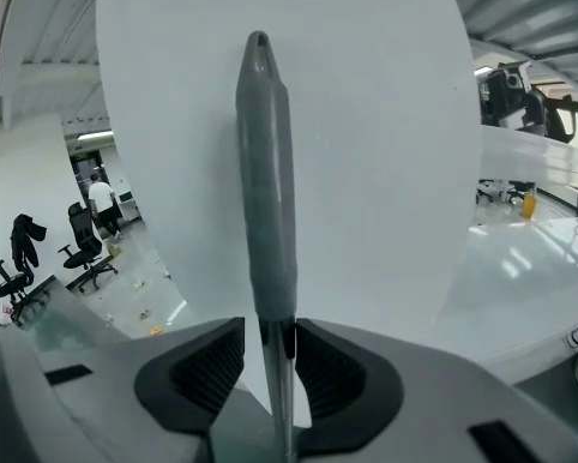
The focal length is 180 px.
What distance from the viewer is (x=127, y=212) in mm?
4510

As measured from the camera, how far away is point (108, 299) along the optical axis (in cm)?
142.7

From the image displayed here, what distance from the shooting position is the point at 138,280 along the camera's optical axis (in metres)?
1.757

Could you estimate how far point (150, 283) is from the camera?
1.679 metres

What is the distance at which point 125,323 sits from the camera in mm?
1148

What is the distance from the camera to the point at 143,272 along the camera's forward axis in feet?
6.235

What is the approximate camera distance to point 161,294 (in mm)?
1509

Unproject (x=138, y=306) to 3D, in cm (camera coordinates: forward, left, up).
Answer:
(135.5, 146.2, -74.8)

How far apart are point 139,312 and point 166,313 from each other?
334 millimetres

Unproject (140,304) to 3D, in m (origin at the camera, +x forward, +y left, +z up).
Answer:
(1.381, 1.451, -0.730)

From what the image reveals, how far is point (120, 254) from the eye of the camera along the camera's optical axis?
8.132 feet
